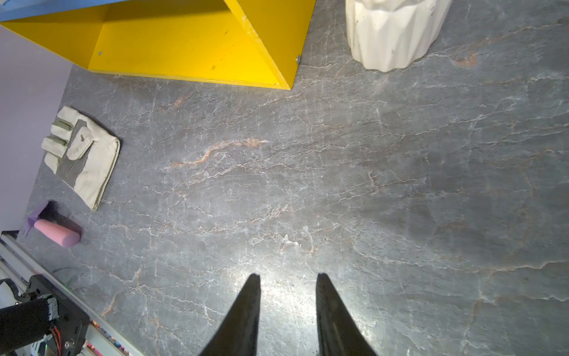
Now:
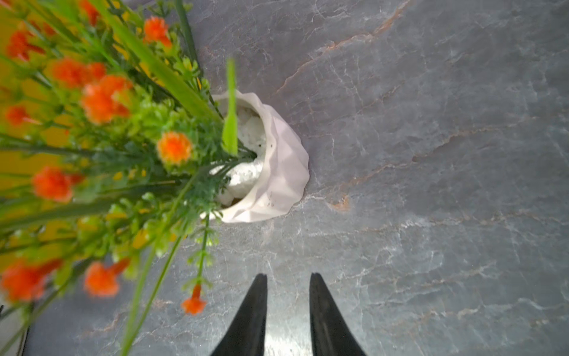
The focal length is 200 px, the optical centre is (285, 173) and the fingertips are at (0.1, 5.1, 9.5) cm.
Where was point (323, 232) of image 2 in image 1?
[442, 84]
